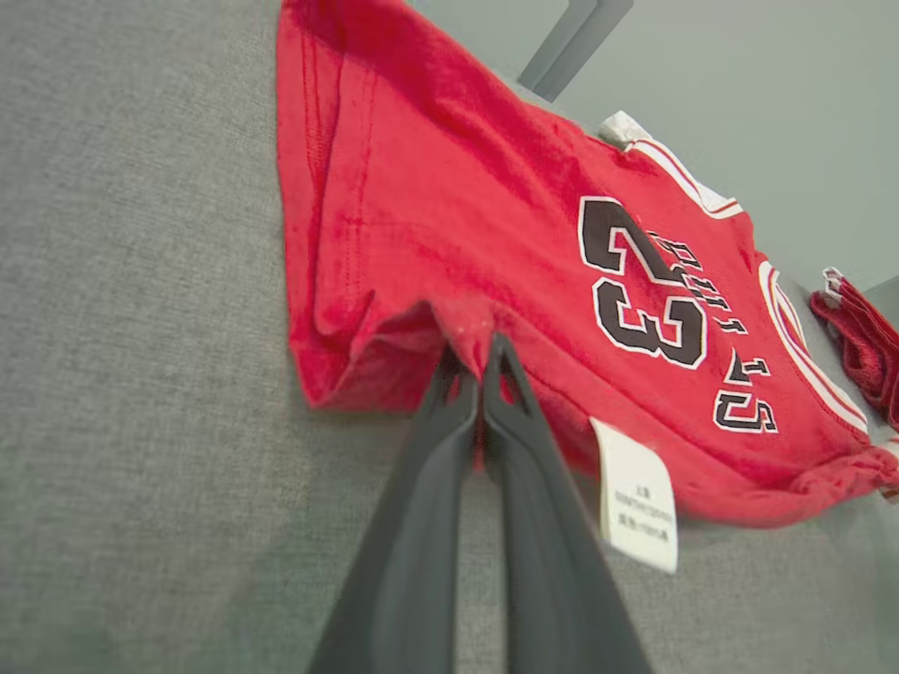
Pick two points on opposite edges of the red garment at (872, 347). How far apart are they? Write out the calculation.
True span ≈ 5.5 cm
Edge pixels: (845, 370), (894, 330)
Span in pixels = √((894 - 845)² + (370 - 330)²) = 63 px
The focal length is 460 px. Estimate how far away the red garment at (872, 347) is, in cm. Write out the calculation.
Distance = focal length × true span / span in pixels = 460 × 5.5 / 63 = 40.2 cm
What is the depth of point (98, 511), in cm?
10.5
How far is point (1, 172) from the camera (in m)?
0.125
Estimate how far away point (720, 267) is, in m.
0.362
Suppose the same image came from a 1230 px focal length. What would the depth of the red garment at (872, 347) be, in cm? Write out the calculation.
Distance = focal length × true span / span in pixels = 1230 × 5.5 / 63 = 107.4 cm
